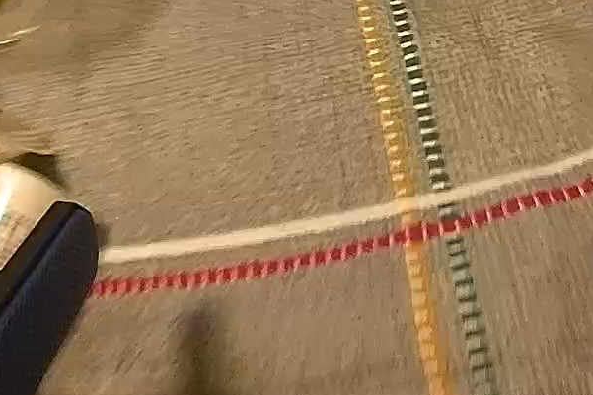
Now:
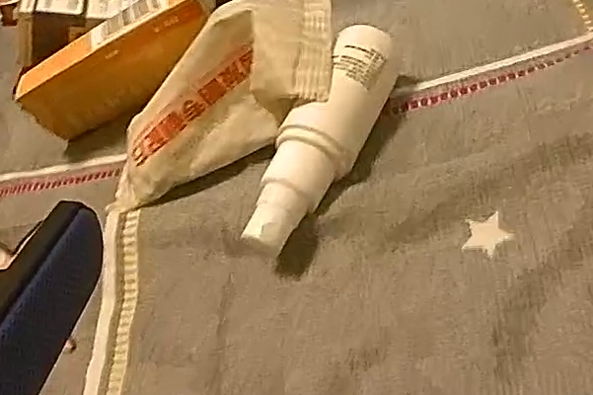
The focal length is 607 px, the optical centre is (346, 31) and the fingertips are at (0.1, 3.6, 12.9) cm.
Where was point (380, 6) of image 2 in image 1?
[100, 80]
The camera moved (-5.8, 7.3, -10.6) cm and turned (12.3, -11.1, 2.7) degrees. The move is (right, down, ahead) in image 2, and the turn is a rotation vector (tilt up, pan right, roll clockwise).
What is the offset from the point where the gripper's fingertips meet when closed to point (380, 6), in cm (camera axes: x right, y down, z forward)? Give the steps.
Same point in image 1: (100, 80)
Lens distortion: large, but it has little effect on this depth
Corrected for the turn = (100, 80) rotated by (-12.3, 11.1, -2.7) degrees = (227, 218)
Parallax in y = 218 - 6 = 212 px
Pixels from centre = 218 - 31 = 187 px
Depth = (focal length * move down - pixels from centre * move ahead) / parallax = (607 * 7.3 - 187 * (-10.6)) / 212 = (4431.1 - (-1982.2)) / 212 = 6413.3 / 212 = 30.3 cm
Right of the camera = (x - centre x) * depth / focal length = (380 - 346) * 30.3 / 607 = 1.7 cm
Down from the camera = (y - centre y) * depth / focal length = (6 - 31) * 30.3 / 607 = -1.2 cm
From the fingertips = (right, down, depth) - fingertips = (1.7, -1.2, 30.3) - (0.1, 3.6, 12.9) = (1.6, -4.8, 17.4) cm
Is that point where the fingertips would close? no
